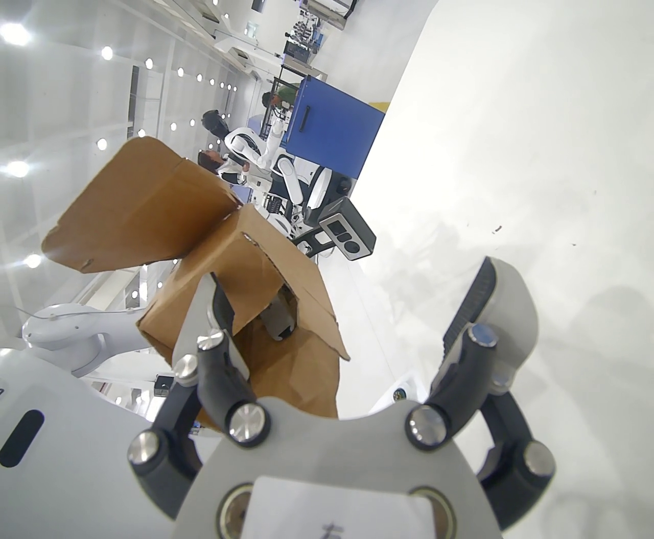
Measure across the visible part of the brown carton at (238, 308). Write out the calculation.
Actual span ~ 15.9 cm
Edges: (91, 181), (336, 392)
Span in pixels = sqrt((336 - 91)**2 + (392 - 181)**2) = 323 px
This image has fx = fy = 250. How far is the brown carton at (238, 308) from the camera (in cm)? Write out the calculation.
Depth = focal length * actual span / span in pixels = 250 * 15.9 / 323 = 12.3 cm
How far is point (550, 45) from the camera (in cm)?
26.2
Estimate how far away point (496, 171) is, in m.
0.29
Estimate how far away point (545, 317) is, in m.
0.21
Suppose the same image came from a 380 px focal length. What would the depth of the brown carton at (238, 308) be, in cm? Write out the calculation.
Depth = focal length * actual span / span in pixels = 380 * 15.9 / 323 = 18.7 cm
